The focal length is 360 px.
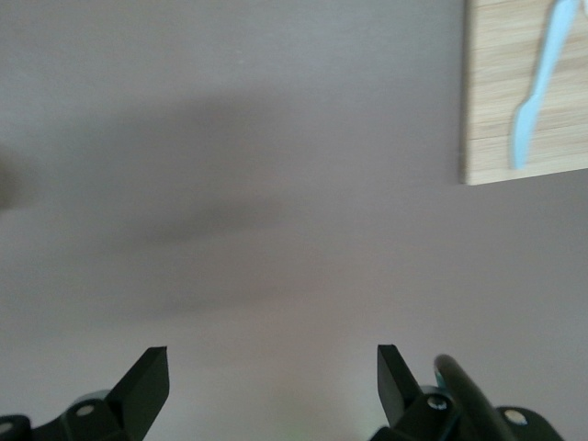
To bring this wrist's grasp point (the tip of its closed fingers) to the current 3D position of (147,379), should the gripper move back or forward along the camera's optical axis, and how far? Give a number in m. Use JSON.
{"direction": "back", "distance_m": 0.036}

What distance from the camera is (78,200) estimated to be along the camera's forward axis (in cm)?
41.6

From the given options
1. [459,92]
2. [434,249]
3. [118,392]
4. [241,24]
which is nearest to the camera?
[118,392]

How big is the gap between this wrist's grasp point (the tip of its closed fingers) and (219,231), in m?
0.292

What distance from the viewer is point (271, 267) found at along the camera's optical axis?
0.461 m

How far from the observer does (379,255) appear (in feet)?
1.513

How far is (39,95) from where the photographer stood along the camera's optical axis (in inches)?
14.56

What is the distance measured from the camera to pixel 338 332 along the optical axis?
0.506 meters

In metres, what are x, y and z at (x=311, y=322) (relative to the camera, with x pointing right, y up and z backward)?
(0.022, -0.140, -0.497)

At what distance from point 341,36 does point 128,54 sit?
0.218 m

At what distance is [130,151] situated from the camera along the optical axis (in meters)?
0.397

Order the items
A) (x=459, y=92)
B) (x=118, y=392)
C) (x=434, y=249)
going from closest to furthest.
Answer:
(x=118, y=392), (x=459, y=92), (x=434, y=249)

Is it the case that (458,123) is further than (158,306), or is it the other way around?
(158,306)

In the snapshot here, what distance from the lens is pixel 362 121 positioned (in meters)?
0.395

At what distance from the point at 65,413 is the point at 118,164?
0.350m

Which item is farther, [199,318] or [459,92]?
[199,318]

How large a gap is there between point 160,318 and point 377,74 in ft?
1.349

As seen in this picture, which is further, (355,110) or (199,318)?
(199,318)

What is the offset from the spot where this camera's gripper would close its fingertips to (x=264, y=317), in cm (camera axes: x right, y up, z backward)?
(-3.4, -7.2, -32.7)

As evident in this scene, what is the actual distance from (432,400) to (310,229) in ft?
1.113

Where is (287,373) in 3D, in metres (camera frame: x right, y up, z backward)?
(-0.014, -0.228, -0.532)

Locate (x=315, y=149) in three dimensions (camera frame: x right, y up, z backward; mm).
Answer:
(22, 83, -405)

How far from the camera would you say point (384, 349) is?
0.145 meters

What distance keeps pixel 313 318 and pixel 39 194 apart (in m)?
0.374

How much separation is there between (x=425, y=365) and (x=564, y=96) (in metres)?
0.399

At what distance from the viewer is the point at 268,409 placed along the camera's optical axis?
1.835ft

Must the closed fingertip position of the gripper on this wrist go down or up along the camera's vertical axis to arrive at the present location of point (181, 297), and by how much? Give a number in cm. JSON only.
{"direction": "down", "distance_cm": 4.1}
